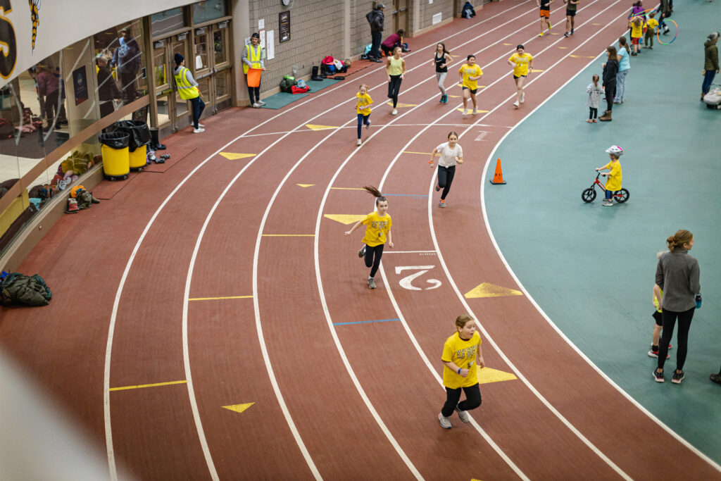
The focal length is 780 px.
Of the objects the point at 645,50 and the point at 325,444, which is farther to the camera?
the point at 645,50

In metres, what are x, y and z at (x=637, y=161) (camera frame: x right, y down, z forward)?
(7.05, -2.01, 19.89)

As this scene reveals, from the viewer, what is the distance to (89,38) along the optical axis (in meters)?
17.0

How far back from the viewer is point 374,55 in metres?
31.5

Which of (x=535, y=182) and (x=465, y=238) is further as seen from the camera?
(x=535, y=182)

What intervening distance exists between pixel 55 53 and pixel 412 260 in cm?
790

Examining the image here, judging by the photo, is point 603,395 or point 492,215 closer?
point 603,395

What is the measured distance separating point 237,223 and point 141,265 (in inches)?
99.7

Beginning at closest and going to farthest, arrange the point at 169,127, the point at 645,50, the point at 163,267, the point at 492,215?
the point at 163,267 → the point at 492,215 → the point at 169,127 → the point at 645,50

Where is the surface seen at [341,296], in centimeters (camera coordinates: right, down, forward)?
(-33, 95, 1316)

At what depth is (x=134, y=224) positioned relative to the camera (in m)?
15.8

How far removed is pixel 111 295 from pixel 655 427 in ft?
28.0

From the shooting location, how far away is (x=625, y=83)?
28125mm

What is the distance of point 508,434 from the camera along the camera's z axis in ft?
31.9

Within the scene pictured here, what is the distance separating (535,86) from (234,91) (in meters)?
10.7

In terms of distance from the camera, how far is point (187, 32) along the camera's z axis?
21922mm

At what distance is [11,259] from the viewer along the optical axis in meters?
13.4

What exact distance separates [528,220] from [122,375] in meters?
9.17

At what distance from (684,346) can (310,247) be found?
7041 mm

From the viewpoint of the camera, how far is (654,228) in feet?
52.3

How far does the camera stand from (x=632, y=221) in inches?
642

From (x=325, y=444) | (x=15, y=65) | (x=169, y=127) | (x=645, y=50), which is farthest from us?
(x=645, y=50)

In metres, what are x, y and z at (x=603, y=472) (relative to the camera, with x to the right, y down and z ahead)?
(2.79, 2.68, 9.01)
